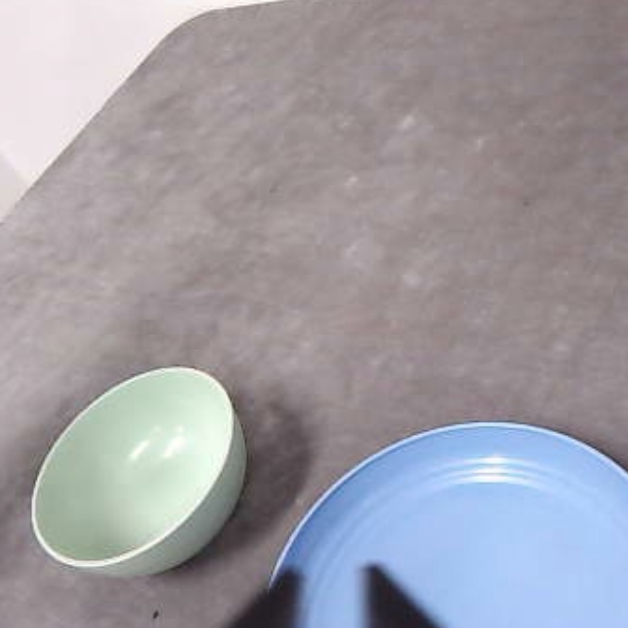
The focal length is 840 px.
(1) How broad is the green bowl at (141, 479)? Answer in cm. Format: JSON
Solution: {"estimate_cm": 13.3}
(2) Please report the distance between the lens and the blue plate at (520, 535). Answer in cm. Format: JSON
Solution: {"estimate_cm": 41.5}
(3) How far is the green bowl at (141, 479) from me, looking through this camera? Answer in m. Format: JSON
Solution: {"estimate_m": 0.555}
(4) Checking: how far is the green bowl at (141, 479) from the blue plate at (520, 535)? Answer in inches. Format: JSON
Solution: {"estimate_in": 10.2}
